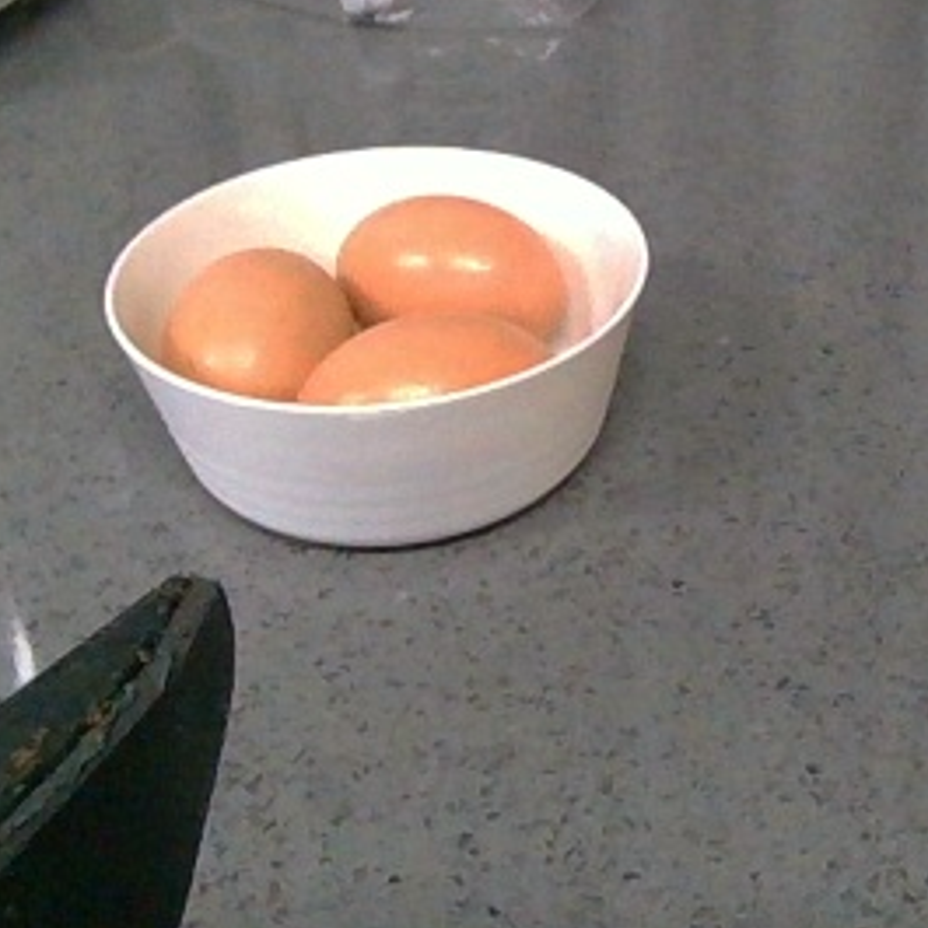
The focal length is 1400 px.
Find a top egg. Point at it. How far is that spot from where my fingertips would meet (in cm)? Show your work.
Where the fingertips would meet: at (770, 624), depth: about 10.0 cm
Top egg: at (421, 257), depth: about 32.9 cm
Ahead = object depth - fingertip depth = 32.9 - 10.0 = 22.9 cm
Right of the fingertips: about -6.4 cm
Down from the fingertips: about -3.5 cm
Distance = sqrt(ahead^2 + right^2 + down^2) = sqrt(22.9^2 + (-6.4)^2 + (-3.5)^2) = 24.0 cm
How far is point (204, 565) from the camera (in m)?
0.291
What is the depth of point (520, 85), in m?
0.529
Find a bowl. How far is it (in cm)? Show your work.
Position in the image: (442, 467)
Edge pixels: (120, 346), (625, 346)
Apparent size = 625 - 120 = 505 px
Physical size: about 10.5 cm
Depth = focal length * physical size / apparent size = 1400 * 10.5 / 505 = 29.1 cm
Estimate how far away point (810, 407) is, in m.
0.343
